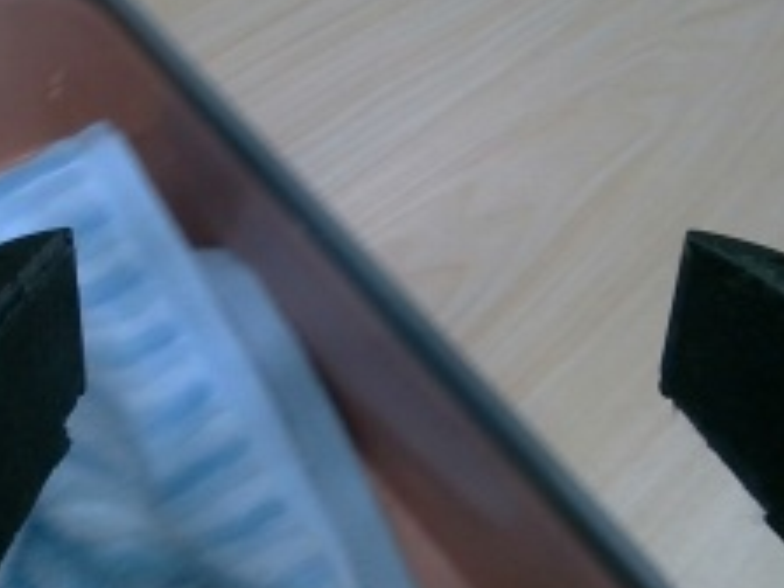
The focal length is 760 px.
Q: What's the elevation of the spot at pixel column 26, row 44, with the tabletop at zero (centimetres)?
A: 6.1
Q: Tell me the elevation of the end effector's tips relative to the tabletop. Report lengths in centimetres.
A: 14.7
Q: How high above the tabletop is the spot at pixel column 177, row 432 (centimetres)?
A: 5.4
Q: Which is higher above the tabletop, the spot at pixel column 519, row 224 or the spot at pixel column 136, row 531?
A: spot at pixel column 136, row 531
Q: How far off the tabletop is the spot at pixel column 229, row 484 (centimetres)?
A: 5.1
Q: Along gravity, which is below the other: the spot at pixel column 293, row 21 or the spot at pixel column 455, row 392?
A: spot at pixel column 293, row 21
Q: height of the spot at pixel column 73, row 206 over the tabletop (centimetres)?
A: 6.8
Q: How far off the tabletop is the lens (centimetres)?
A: 24.9
